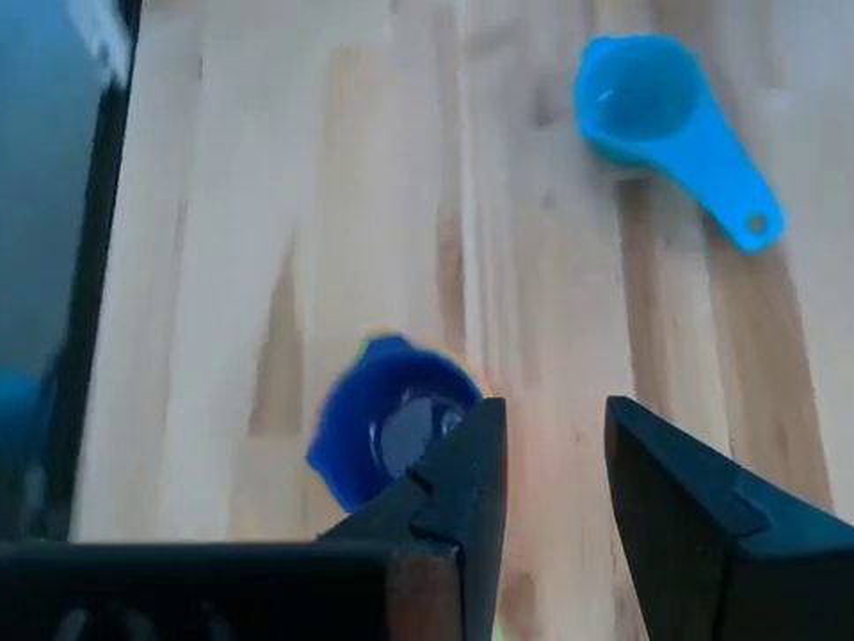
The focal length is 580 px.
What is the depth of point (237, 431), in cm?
32.2
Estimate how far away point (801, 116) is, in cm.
32.2
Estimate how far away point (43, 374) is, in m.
0.346
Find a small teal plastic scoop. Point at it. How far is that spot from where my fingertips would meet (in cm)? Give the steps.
Where the fingertips would meet: at (562, 421), depth ≈ 10.9 cm
Small teal plastic scoop: at (652, 121), depth ≈ 31.7 cm
Ahead = object depth - fingertip depth = 31.7 - 10.9 = 20.8 cm
Right of the fingertips ≈ 7.0 cm
Down from the fingertips ≈ -13.0 cm
Straight-line distance = sqrt(ahead^2 + right^2 + down^2) = sqrt(20.8^2 + 7.0^2 + (-13.0)^2) = 25.5 cm
